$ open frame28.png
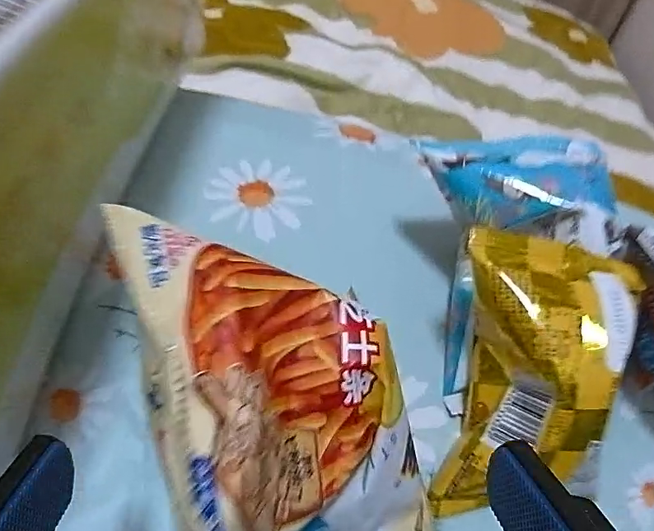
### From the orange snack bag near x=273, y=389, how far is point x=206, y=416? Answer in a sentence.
I'd say 2.1 cm.

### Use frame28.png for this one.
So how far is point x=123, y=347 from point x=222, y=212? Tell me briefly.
Roughly 8.5 cm.

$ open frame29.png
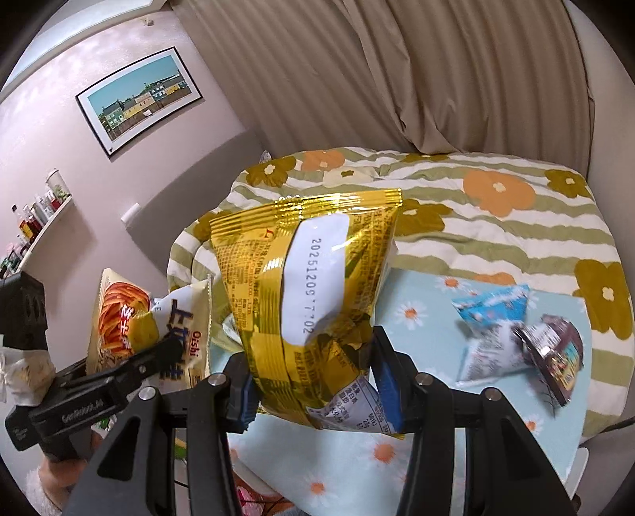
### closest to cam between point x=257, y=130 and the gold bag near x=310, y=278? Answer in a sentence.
The gold bag near x=310, y=278 is closer to the camera.

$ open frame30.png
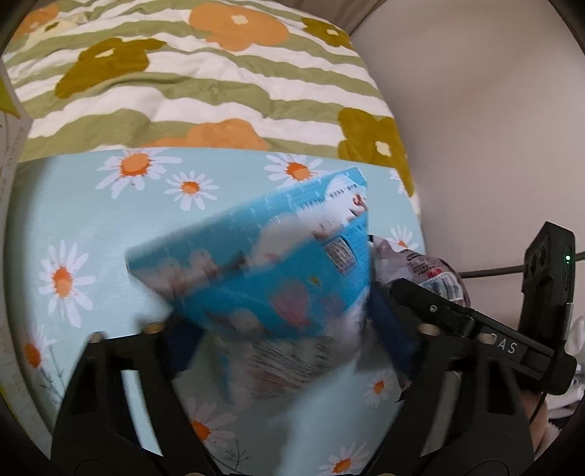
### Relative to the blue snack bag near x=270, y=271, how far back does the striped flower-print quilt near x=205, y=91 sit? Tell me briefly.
Just about 28.2 cm.

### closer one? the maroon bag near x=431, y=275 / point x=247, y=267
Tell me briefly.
Point x=247, y=267, I think.

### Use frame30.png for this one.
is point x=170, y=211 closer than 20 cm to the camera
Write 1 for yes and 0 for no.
1

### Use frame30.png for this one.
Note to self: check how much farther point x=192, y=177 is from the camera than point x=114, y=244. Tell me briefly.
3.7 cm behind.

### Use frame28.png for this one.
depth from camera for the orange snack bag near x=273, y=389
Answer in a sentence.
It's 13.5 cm away.

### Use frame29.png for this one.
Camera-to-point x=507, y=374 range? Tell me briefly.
22.0 cm from the camera.

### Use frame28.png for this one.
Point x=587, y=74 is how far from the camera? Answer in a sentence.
It's roughly 79.9 cm from the lens.

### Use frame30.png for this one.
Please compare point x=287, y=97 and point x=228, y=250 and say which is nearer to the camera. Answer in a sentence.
That would be point x=228, y=250.

